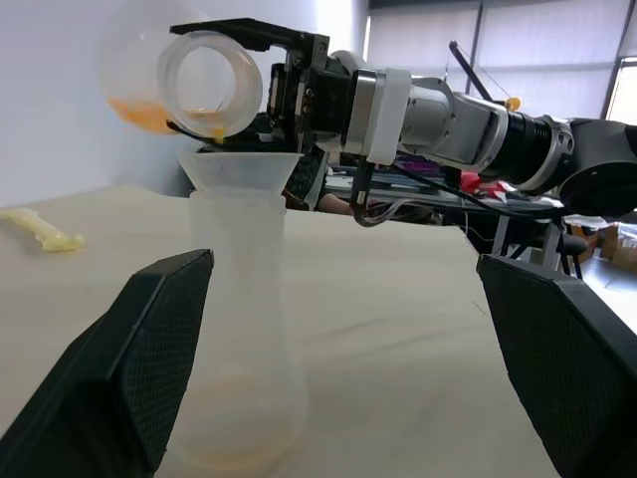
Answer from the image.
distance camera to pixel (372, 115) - 23.9 cm.
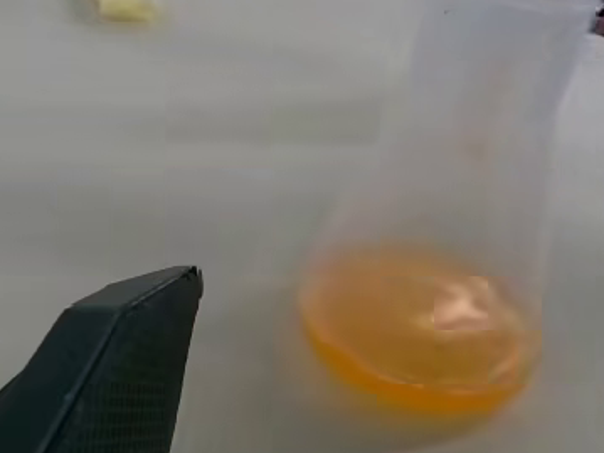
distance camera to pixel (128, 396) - 7.4 cm.
